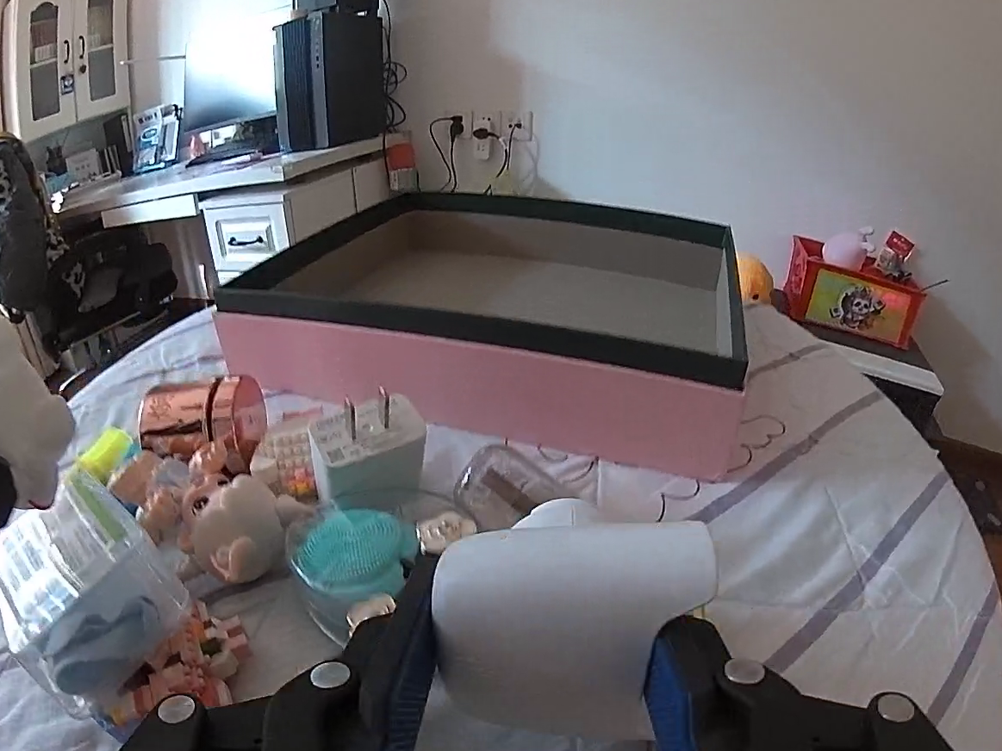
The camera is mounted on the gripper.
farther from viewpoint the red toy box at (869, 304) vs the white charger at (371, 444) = The red toy box.
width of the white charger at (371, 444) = 4 cm.
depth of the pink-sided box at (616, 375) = 21 cm.
